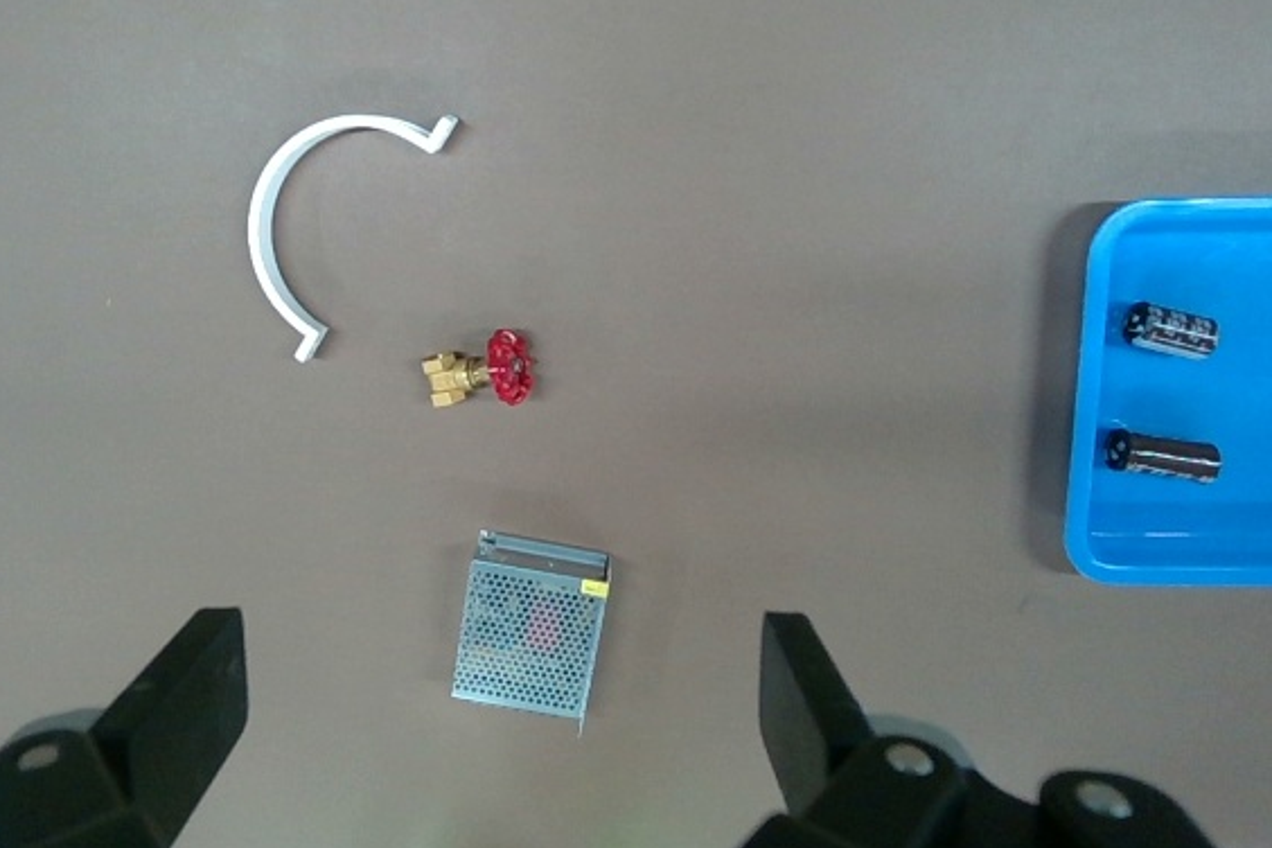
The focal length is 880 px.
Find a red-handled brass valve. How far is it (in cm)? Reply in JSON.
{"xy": [508, 366], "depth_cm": 58.3}
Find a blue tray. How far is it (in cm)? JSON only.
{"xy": [1185, 253], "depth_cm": 58.4}
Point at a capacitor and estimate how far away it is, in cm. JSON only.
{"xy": [1194, 461], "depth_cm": 58.2}
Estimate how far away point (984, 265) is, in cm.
59.6
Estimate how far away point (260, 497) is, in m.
0.66
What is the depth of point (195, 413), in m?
0.65
